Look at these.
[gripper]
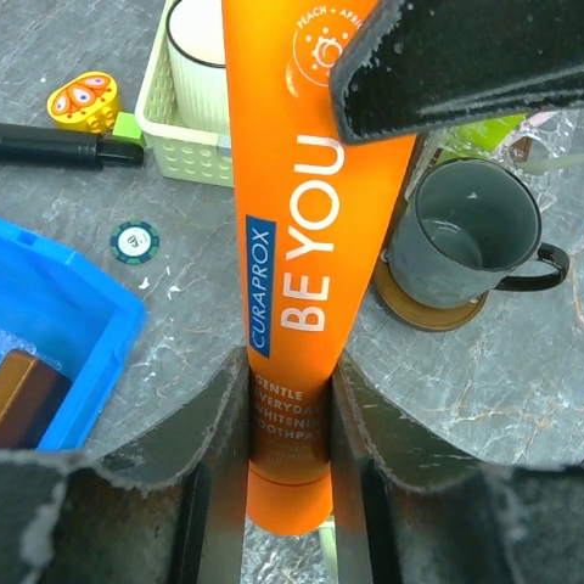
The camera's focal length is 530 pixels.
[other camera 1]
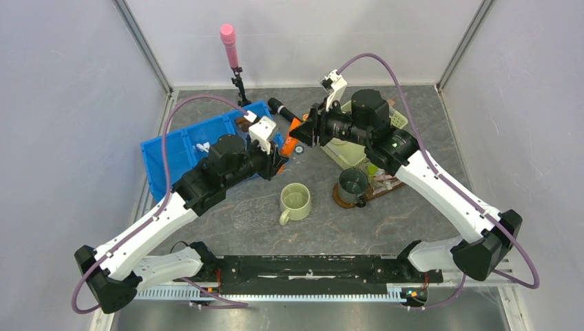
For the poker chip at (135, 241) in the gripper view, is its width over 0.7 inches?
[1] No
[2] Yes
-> [2]
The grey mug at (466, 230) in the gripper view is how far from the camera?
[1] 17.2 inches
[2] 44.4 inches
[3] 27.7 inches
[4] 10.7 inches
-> [1]
